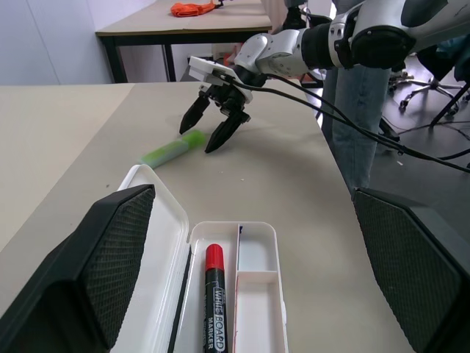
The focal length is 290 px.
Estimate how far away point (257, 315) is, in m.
0.227
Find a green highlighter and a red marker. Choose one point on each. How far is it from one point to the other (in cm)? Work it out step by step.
Green highlighter: pixel (194, 139), depth ≈ 45.8 cm
Red marker: pixel (214, 340), depth ≈ 20.4 cm
Difference across the image ≈ 18.2 cm
Depth difference = 45.8 - 20.4 = 25.4 cm
Straight-line distance = √(difference across the image² + depth difference²) = √(18.2² + 25.4²) = 31.2 cm
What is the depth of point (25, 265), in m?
0.283
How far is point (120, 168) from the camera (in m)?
0.413
